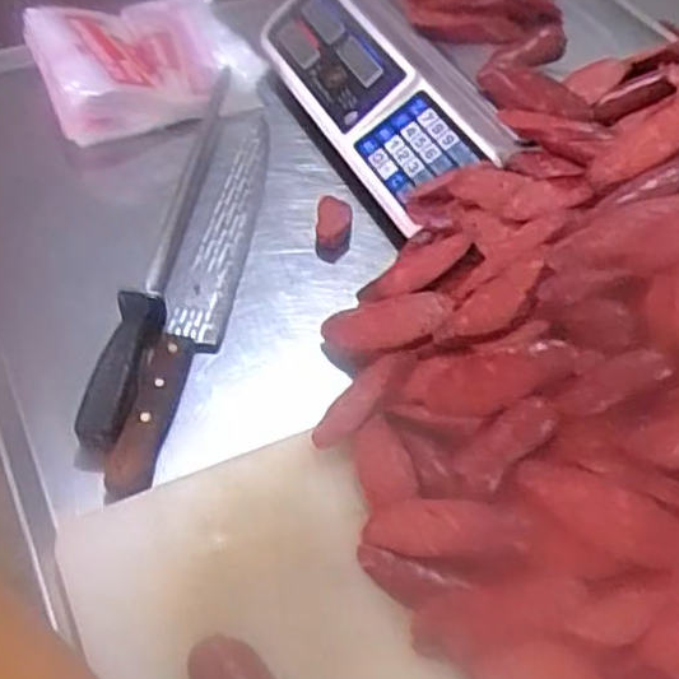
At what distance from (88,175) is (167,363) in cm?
24.1

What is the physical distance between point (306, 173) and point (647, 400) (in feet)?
1.270

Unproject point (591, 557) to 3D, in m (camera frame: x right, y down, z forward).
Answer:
(0.140, 0.121, 0.475)

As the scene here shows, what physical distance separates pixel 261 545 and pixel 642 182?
34.4cm

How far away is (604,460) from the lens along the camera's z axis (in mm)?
491

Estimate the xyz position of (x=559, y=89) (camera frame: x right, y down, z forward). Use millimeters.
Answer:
(174, -197, 667)

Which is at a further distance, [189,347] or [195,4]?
[195,4]

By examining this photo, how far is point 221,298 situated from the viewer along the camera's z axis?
0.667 meters

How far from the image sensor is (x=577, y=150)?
62.0cm

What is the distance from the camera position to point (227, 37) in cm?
82.0

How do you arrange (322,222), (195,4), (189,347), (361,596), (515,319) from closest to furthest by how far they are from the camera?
(361,596), (515,319), (189,347), (322,222), (195,4)

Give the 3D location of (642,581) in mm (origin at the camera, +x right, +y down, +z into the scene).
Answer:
(163, 130, 460)

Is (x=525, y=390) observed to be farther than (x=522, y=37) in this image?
No

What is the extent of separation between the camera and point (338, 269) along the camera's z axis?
2.283ft

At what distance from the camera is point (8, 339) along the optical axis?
0.663m

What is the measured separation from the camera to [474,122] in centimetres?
68.6

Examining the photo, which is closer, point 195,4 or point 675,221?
point 675,221

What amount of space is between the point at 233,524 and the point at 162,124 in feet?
1.317

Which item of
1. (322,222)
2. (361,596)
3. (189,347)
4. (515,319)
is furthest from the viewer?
(322,222)

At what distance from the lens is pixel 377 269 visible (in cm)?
69.2

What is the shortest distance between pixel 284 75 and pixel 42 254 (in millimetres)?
273

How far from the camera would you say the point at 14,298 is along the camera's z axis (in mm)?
688

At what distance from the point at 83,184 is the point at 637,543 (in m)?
0.550
